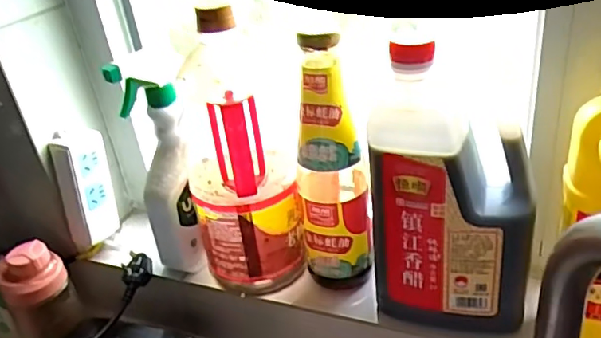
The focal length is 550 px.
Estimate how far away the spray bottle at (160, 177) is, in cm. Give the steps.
Edge pixels: (131, 54), (199, 271)
Actual size ≈ 23.2 cm
Size in pixels = √((199 - 131)² + (271 - 54)²) = 227 px
Depth = focal length · actual size / size in pixels = 550 · 23.2 / 227 = 56.2 cm
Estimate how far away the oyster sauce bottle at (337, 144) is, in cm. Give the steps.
Edge pixels: (315, 33), (345, 288)
Actual size ≈ 24.1 cm
Size in pixels = √((345 - 315)² + (288 - 33)²) = 257 px
Depth = focal length · actual size / size in pixels = 550 · 24.1 / 257 = 51.6 cm
